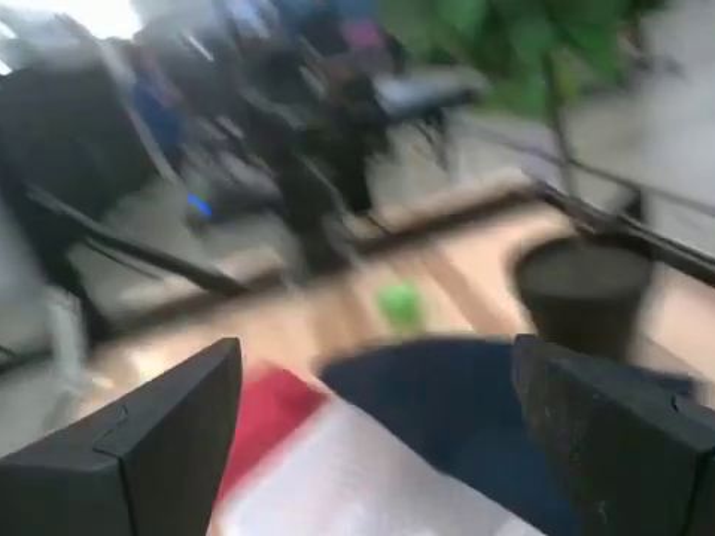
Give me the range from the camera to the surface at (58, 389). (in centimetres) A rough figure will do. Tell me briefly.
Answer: The camera is separated from the surface at (58, 389) by 63cm.
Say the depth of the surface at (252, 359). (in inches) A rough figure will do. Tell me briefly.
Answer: Along the camera's viewing axis, the surface at (252, 359) is 23in out.
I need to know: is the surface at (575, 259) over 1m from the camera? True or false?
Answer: False.
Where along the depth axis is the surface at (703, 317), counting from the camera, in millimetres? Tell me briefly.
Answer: In camera coordinates, the surface at (703, 317) has a depth of 462mm.
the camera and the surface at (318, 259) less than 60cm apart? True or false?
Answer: False.
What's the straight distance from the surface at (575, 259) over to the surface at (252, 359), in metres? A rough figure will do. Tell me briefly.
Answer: Going straight from the surface at (575, 259) to the surface at (252, 359) covers 0.37m.
